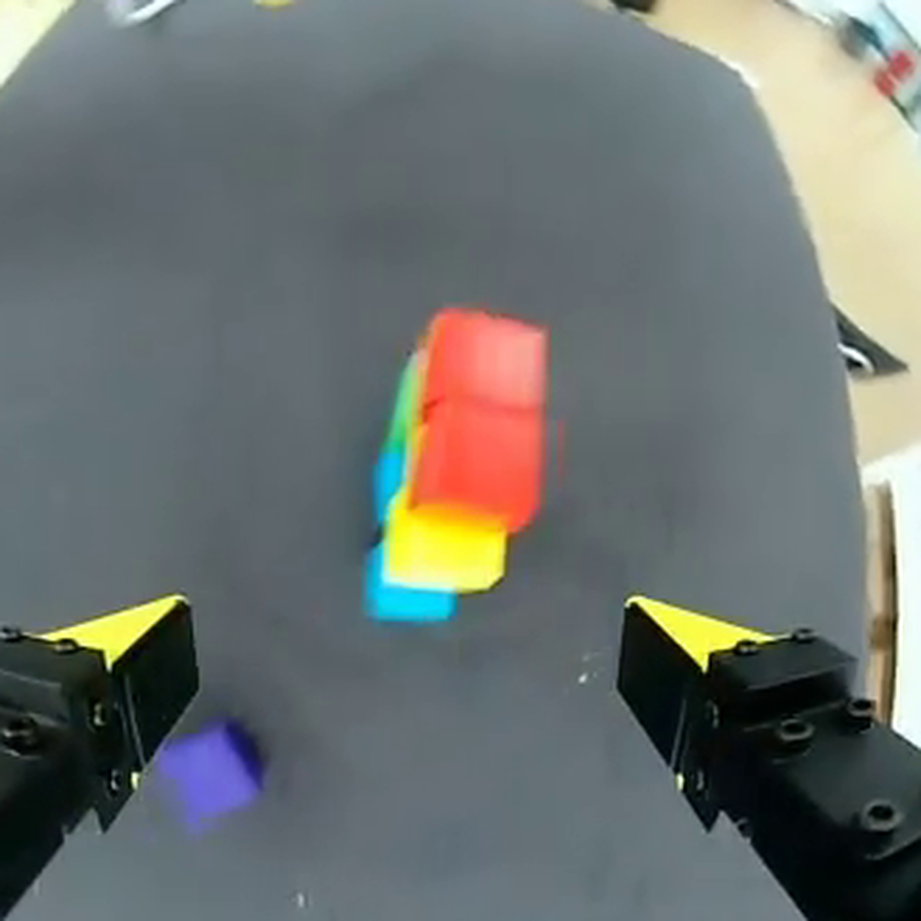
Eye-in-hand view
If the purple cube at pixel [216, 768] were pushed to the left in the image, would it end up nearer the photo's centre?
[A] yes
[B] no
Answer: B
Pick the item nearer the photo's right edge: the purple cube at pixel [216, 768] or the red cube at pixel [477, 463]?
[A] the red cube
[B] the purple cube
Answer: A
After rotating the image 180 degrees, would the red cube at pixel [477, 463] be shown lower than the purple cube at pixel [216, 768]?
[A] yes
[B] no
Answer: A
